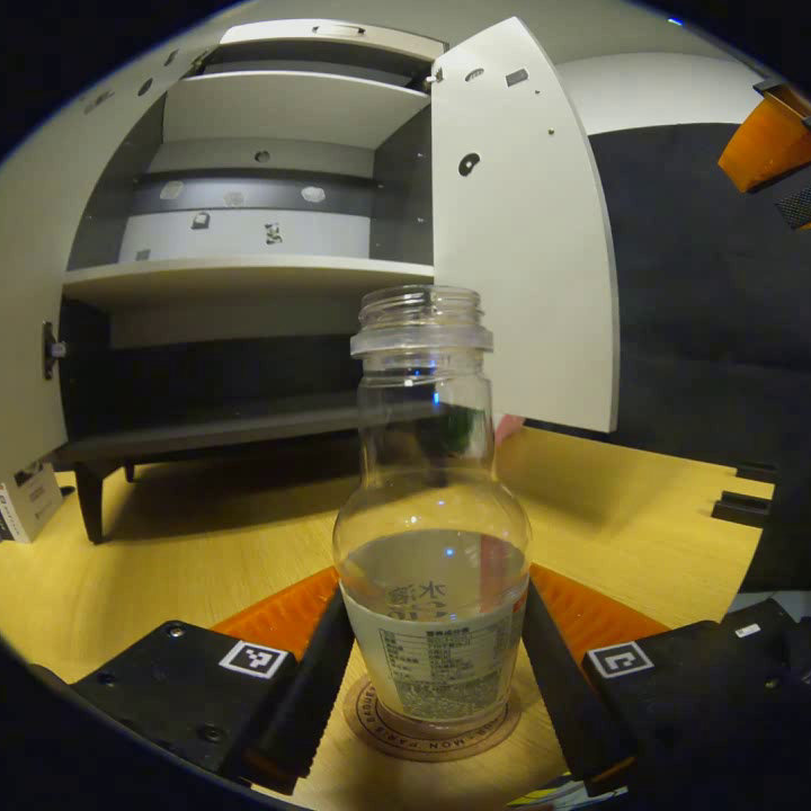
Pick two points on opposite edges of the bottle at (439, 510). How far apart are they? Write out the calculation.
True span ~ 5.5 cm
Edges: (342, 507), (523, 514)
Span in the image = sqrt((523 - 342)**2 + (514 - 507)**2) = 181 px
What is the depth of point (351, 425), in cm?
38.1
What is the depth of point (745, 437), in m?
0.936
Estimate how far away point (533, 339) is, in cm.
32.0
